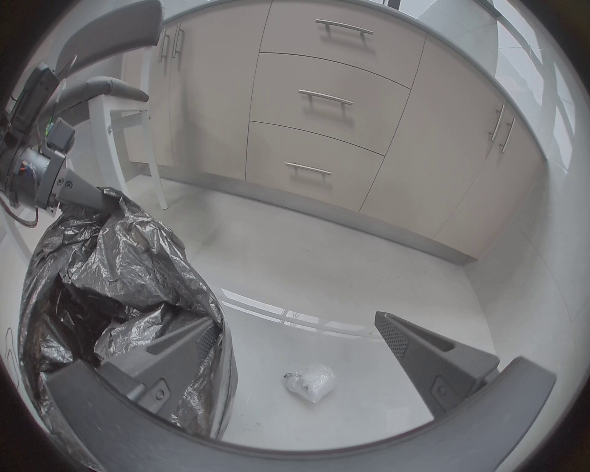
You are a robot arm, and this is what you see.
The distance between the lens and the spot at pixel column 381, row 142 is 40 cm.
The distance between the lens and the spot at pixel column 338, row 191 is 54 cm.
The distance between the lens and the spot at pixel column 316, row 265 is 50 cm.
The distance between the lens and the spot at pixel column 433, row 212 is 49 cm.
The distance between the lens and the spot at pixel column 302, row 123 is 42 cm.
